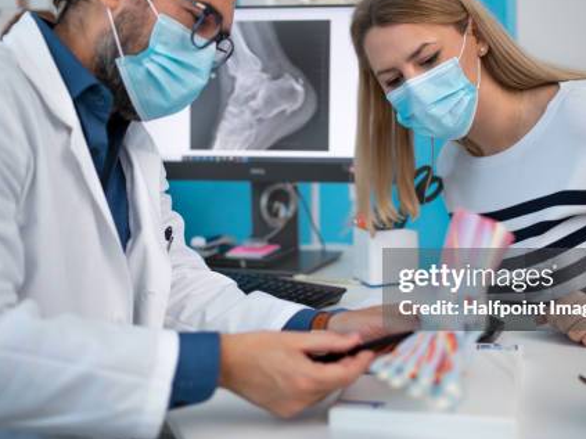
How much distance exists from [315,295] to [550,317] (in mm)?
461

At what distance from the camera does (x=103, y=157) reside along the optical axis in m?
1.13

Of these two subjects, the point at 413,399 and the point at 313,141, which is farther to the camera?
the point at 313,141

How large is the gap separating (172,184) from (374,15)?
1056 mm

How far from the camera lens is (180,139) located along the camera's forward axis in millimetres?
1865

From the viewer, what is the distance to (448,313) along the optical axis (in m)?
1.05

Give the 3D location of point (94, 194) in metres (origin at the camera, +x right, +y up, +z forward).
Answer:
(-0.28, 0.04, 0.98)

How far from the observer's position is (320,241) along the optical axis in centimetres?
203

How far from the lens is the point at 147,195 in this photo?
1.16 m

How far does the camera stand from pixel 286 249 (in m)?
1.91

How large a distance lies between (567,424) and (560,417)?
2cm

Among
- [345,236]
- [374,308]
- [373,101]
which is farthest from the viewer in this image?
[345,236]

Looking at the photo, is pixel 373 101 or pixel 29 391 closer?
pixel 29 391

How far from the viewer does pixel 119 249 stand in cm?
102

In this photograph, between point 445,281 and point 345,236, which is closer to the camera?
point 445,281

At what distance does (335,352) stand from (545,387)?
0.29 m

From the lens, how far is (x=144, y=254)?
112cm

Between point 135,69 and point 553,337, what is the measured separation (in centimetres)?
80

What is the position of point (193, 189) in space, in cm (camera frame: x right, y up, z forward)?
(-33, 10, 227)

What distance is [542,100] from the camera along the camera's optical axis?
1500mm

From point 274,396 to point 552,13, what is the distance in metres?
2.35

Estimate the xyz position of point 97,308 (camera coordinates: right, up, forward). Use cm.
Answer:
(-28, -13, 101)

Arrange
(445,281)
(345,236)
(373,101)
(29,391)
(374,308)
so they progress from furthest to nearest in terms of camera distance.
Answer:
1. (345,236)
2. (373,101)
3. (374,308)
4. (445,281)
5. (29,391)
